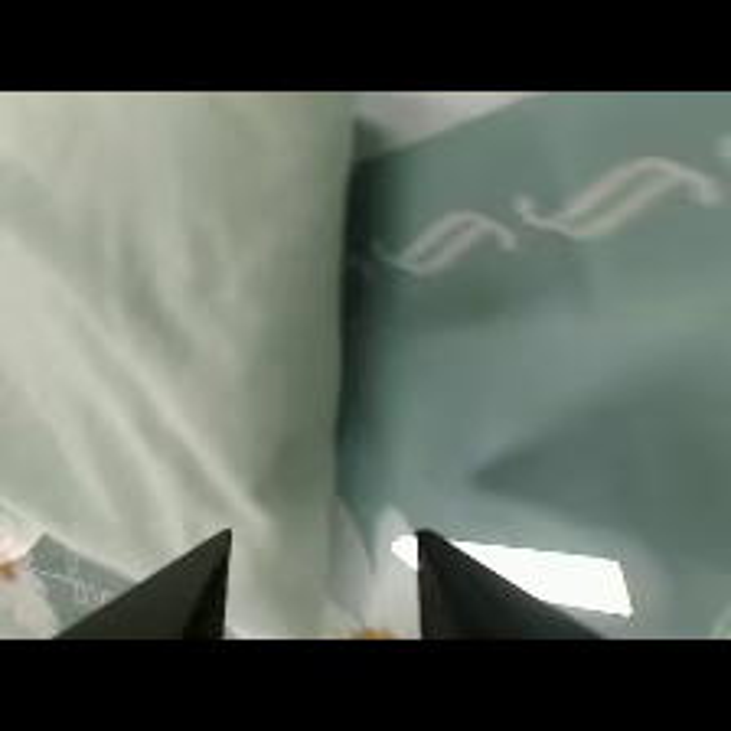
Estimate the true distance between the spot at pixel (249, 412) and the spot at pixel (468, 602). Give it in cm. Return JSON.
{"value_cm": 8.6}

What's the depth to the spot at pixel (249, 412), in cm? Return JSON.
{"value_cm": 21.1}

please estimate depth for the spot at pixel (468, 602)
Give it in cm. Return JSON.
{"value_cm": 15.2}

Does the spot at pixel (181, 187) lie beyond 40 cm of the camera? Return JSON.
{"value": false}

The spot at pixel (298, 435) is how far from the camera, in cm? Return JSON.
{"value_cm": 21.0}

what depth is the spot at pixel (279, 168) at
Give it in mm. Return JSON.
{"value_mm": 178}

